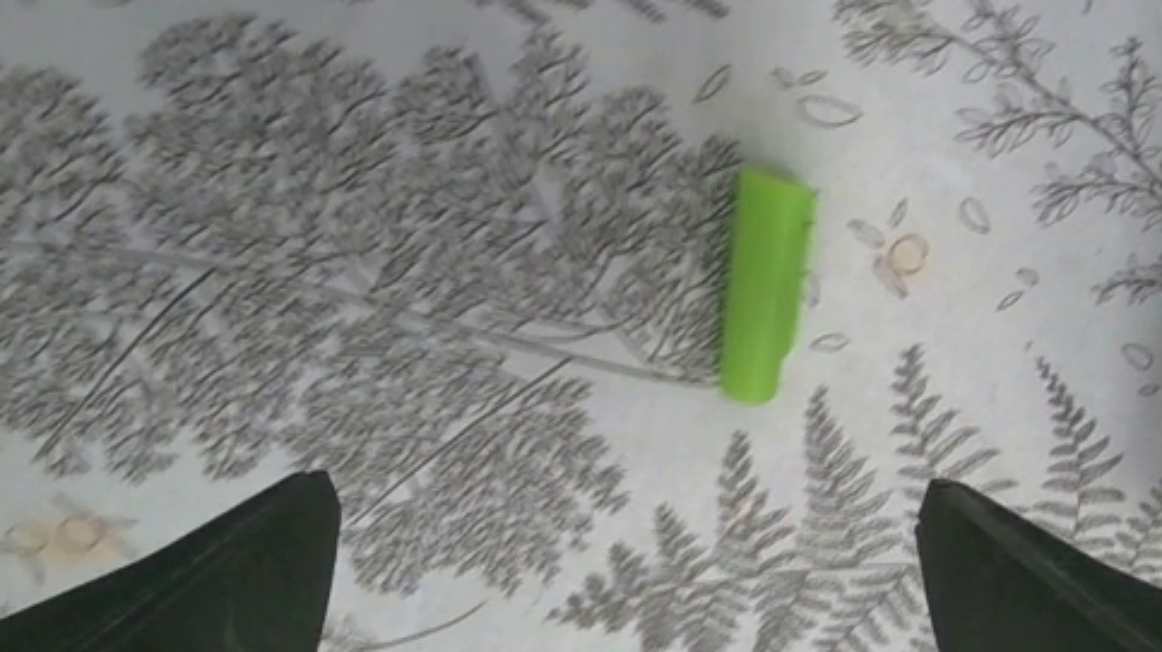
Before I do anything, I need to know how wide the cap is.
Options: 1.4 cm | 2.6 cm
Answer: 1.4 cm
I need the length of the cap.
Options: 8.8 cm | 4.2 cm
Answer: 4.2 cm
